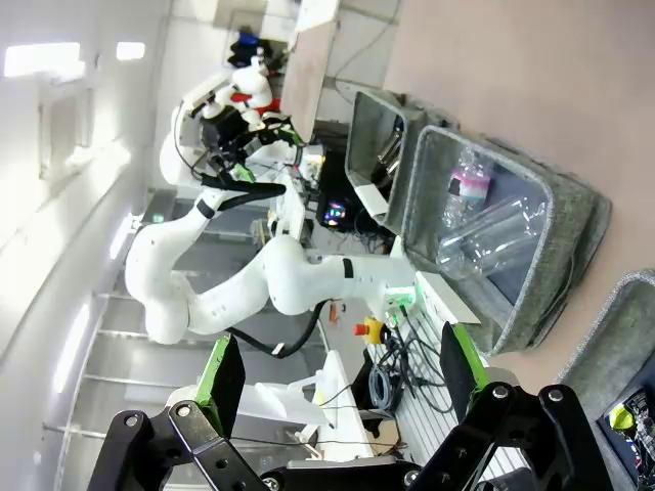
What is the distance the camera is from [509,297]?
0.477m

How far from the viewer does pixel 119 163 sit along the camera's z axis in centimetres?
391.7

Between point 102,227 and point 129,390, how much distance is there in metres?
1.782

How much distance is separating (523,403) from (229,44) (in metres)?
6.179

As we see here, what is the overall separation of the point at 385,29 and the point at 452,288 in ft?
5.839

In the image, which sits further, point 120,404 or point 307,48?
point 120,404

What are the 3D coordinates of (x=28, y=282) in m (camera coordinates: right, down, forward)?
(-2.106, 0.214, 2.027)

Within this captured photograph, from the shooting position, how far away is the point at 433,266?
60.0cm

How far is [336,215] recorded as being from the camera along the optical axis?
2892mm

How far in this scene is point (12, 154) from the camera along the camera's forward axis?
5.627 ft

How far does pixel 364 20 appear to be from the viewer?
1.736 m

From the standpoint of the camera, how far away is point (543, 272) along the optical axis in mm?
338

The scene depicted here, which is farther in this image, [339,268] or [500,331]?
[339,268]

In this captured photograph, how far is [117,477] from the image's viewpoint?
72mm

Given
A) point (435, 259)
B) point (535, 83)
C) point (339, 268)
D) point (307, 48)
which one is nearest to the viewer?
point (535, 83)

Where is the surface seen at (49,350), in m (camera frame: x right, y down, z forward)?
(-2.197, 0.775, 2.308)

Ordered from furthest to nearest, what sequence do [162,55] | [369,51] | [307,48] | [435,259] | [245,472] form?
[162,55]
[307,48]
[369,51]
[435,259]
[245,472]

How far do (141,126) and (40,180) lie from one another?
284.5 centimetres

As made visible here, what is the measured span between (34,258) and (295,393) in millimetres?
2265

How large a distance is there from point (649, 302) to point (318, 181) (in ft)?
6.117

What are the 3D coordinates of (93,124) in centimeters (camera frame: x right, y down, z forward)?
(-228.1, -125.2, 300.6)

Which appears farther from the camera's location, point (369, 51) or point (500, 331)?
point (369, 51)

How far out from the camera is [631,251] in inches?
11.85
